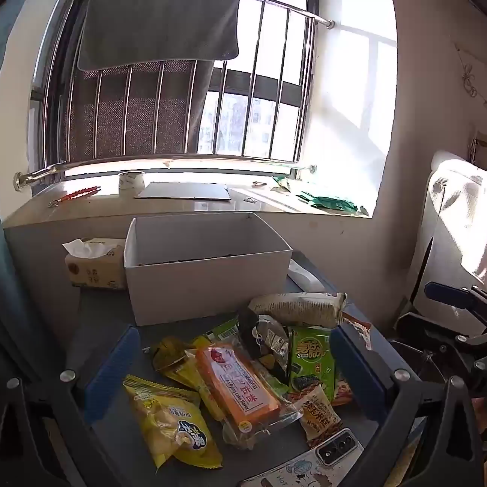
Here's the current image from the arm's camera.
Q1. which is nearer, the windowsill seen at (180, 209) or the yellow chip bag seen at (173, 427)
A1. yellow chip bag

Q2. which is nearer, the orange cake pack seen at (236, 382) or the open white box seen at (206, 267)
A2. orange cake pack

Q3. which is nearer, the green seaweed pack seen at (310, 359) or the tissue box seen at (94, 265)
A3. green seaweed pack

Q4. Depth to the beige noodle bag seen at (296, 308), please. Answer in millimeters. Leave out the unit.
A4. 345

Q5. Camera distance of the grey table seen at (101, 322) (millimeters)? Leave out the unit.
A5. 351

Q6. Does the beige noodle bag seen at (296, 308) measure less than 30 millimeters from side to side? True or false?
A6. False

